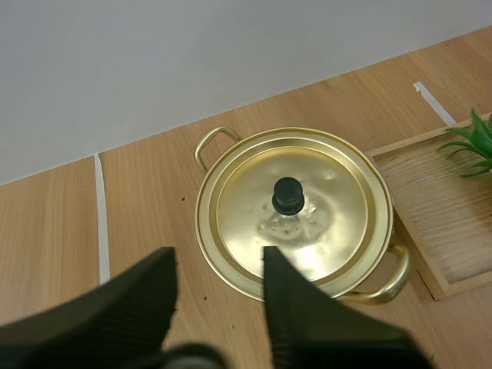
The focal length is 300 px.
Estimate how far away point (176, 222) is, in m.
0.354
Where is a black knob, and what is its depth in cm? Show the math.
Pixel: (287, 195)
Endpoints: (272, 196), (304, 196)
Size in pixels = 304 - 272 = 32 px
Actual size: about 2.6 cm
Distance = focal length * actual size / size in pixels = 300 * 2.6 / 32 = 24.4 cm
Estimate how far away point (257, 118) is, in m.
0.413
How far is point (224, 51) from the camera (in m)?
0.346
